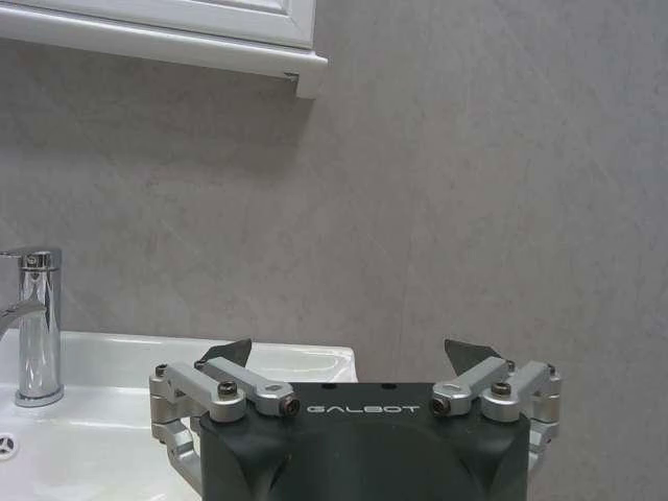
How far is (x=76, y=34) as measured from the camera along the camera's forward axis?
1.487 feet

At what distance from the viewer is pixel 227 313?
0.593m

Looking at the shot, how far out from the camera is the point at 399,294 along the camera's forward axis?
628mm

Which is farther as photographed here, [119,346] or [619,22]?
[619,22]

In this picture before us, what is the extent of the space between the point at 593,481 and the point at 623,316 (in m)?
0.289

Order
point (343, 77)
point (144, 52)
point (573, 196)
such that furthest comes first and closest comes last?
point (573, 196), point (343, 77), point (144, 52)

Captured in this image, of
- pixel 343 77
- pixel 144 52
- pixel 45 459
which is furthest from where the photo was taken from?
pixel 343 77

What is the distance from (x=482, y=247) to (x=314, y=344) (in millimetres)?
304

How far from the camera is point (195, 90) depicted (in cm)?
56.7

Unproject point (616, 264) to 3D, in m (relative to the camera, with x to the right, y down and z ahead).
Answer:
(0.483, 0.019, 0.672)

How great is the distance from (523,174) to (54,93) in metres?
0.693

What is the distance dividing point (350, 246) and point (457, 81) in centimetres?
30.3

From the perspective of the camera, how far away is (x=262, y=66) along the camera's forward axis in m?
0.492

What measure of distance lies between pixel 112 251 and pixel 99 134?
6.36 inches

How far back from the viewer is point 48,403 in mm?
491

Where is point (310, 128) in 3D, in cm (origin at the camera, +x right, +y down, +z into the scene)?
(-2.5, -18.2, 59.3)

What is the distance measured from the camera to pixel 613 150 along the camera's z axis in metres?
0.660

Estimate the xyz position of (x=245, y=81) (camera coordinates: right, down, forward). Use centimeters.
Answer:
(-11.7, -24.4, 57.6)

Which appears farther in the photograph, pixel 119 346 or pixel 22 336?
pixel 119 346

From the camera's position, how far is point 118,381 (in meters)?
0.548

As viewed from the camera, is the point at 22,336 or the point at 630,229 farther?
the point at 630,229

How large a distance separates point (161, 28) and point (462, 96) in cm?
43.0

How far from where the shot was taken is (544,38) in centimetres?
63.5
